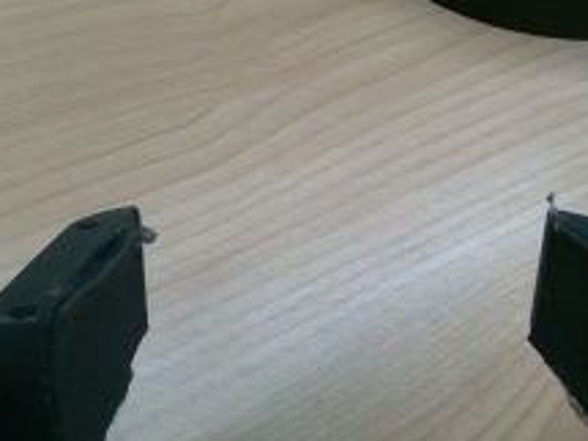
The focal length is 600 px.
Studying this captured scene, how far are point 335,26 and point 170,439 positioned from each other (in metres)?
0.149

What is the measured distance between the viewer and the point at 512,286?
0.493 ft

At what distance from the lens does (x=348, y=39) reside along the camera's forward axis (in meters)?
0.205

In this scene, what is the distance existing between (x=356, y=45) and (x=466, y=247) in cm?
8.6

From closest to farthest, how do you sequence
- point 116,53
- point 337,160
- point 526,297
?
point 526,297 < point 337,160 < point 116,53

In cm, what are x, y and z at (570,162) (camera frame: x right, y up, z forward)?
(8.1, 1.7, 17.5)

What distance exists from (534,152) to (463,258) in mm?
47

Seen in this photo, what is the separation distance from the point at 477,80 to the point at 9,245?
15.0 cm

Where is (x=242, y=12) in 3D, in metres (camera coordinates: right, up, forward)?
(-0.019, 0.075, 0.213)

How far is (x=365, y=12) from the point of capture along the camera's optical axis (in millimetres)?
216

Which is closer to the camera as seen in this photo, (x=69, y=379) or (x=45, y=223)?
(x=69, y=379)

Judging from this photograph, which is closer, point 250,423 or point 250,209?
point 250,423

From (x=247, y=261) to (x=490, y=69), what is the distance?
10.9cm

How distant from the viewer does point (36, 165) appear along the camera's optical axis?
0.168 meters

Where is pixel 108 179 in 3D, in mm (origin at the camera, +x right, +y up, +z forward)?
(-52, 12, 166)

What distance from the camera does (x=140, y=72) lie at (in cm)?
19.2

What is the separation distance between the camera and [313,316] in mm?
143

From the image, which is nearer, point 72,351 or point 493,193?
point 72,351

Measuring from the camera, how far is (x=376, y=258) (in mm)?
153

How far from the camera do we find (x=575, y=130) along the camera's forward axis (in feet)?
0.602

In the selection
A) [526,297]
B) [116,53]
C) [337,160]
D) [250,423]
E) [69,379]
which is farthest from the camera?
[116,53]

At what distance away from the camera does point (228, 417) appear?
5.05 inches

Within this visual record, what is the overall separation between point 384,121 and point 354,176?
0.025m
